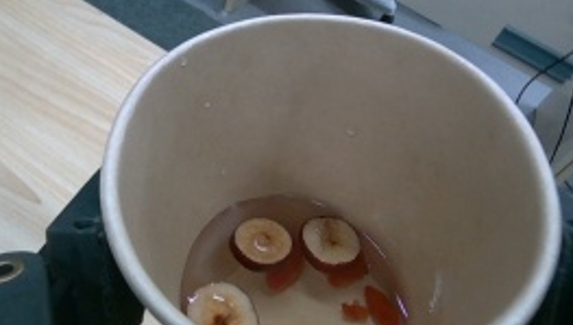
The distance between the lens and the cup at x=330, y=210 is 145 millimeters.
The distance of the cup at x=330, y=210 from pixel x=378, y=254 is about 19 millimeters.
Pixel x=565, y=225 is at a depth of 72 millimeters.
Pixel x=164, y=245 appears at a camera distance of 96 millimeters.
